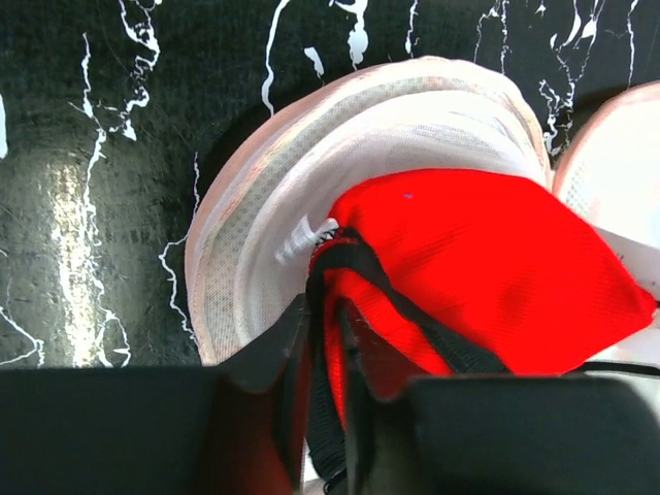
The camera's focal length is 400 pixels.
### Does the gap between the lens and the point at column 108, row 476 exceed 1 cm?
Yes

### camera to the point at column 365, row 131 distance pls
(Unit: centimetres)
It's roughly 14.1 cm from the lens.

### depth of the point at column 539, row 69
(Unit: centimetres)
About 19.4 cm.

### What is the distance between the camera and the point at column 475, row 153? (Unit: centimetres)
I'd say 16.0 cm.

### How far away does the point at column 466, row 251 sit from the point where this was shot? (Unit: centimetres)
It's 15.4 cm away.

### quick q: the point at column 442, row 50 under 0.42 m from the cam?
Yes

